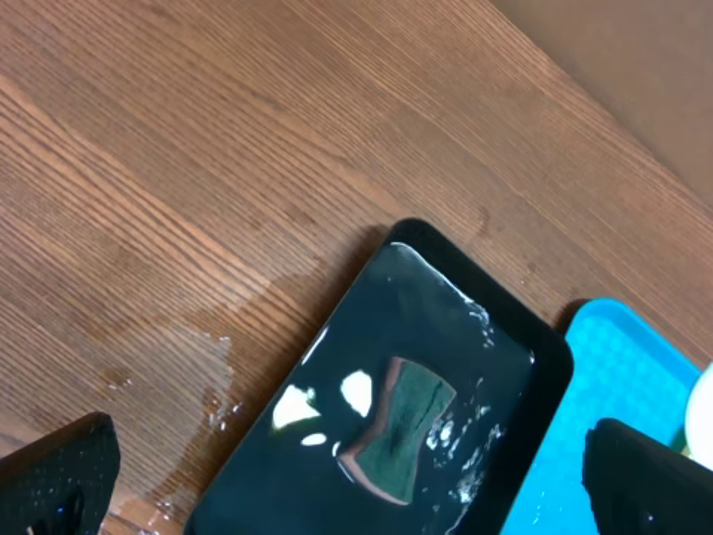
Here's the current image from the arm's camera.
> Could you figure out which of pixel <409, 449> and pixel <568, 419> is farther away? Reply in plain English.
Pixel <568, 419> is farther.
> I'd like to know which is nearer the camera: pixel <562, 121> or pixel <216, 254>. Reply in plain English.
It looks like pixel <216, 254> is nearer.
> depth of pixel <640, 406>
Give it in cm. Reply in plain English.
Roughly 44.3 centimetres from the viewpoint.
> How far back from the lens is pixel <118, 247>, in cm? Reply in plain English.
Looks like 32.3 centimetres.
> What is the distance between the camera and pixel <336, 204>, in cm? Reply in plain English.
About 38.5 centimetres.
